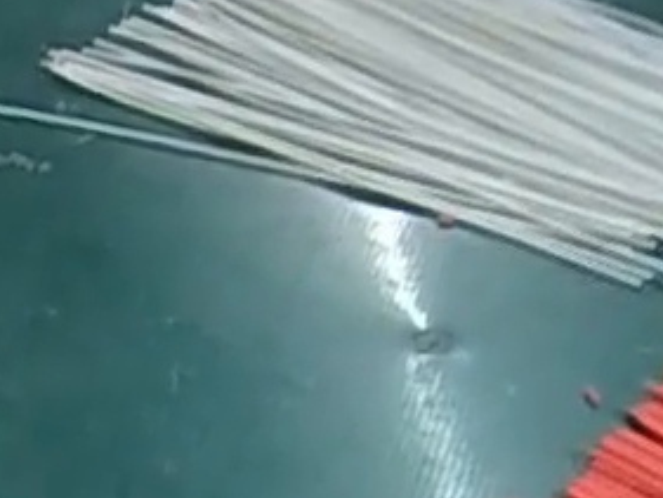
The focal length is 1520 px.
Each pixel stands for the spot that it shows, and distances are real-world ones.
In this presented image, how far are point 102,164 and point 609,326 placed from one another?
0.115m

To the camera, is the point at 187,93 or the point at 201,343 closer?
the point at 201,343

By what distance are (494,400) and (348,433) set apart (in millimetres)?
31

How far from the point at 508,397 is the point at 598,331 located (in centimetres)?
2.9

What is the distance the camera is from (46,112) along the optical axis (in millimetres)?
345

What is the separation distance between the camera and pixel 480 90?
364 millimetres

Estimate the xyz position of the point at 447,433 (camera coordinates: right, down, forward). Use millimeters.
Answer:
(20, 32, 273)

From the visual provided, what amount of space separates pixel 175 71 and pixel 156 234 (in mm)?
64

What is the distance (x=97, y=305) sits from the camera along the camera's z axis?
293 mm

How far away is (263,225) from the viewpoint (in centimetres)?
32.0

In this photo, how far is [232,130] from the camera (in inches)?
13.71

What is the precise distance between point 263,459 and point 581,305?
8.0 centimetres

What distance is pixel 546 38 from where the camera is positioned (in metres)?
0.378

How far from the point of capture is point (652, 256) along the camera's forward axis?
0.319 metres

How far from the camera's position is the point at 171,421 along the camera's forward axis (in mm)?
268

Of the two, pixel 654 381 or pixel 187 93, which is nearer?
pixel 654 381

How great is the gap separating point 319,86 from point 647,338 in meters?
0.106

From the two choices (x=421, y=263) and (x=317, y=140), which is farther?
(x=317, y=140)

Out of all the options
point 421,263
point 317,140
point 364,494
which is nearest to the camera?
point 364,494

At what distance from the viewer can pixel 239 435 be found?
10.49 inches

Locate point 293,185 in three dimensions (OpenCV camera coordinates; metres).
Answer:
(-0.008, -0.014, 0.334)

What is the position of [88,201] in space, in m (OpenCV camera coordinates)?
(-0.052, -0.010, 0.322)

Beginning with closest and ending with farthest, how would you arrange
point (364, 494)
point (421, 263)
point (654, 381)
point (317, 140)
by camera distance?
point (364, 494) < point (654, 381) < point (421, 263) < point (317, 140)
